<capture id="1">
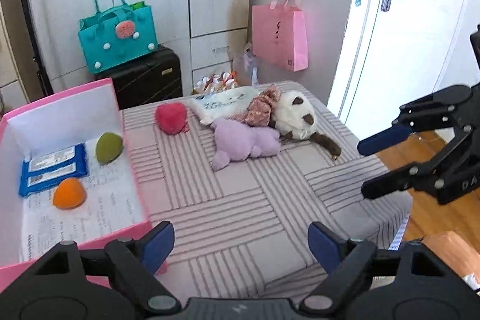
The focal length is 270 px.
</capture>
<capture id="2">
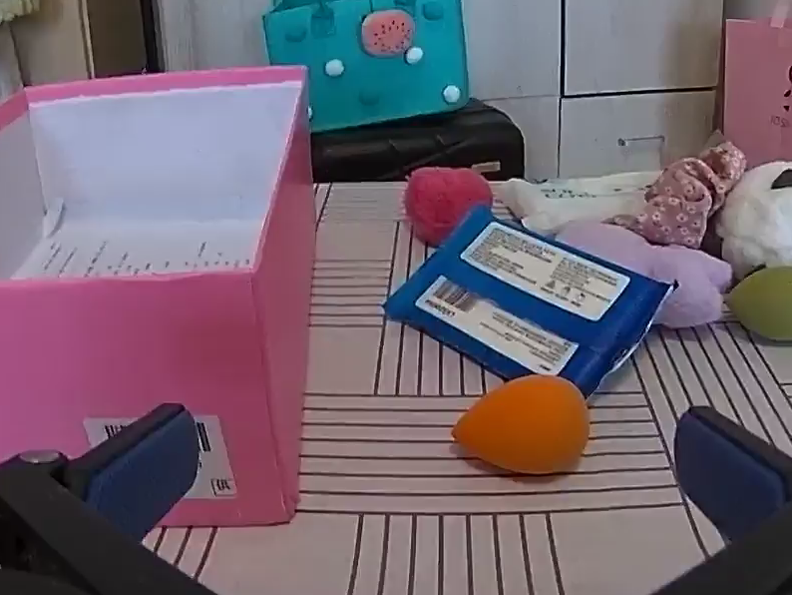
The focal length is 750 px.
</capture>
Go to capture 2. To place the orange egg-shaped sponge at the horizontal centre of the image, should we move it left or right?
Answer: left
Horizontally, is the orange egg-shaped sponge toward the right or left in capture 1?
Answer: left
